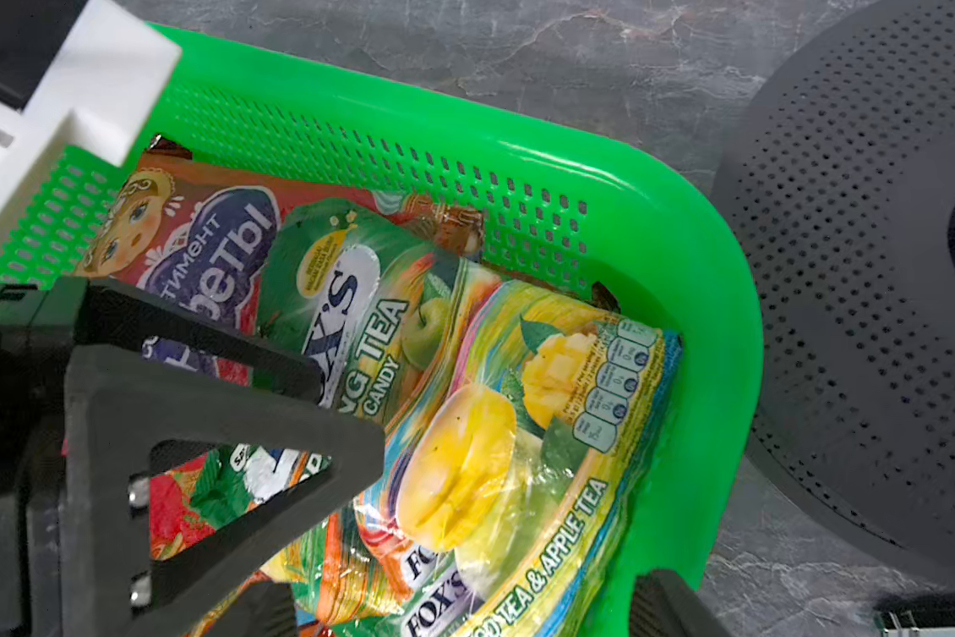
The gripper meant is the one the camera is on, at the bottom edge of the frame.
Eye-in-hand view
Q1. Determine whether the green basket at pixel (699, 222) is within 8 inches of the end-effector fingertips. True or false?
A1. true

